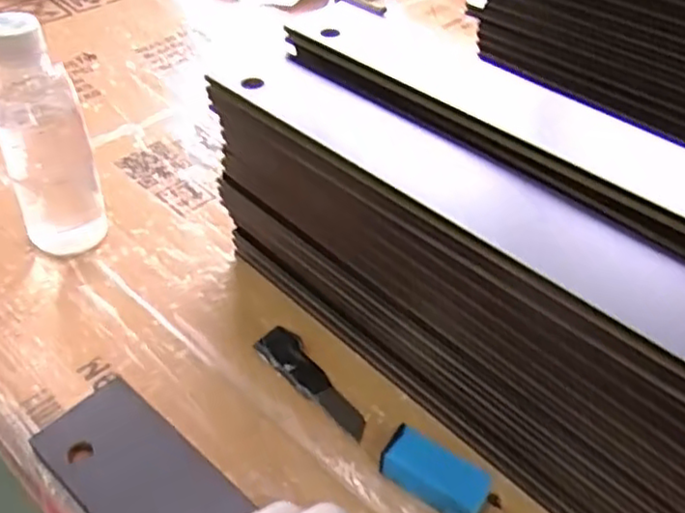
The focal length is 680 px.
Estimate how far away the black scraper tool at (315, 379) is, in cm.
46.5
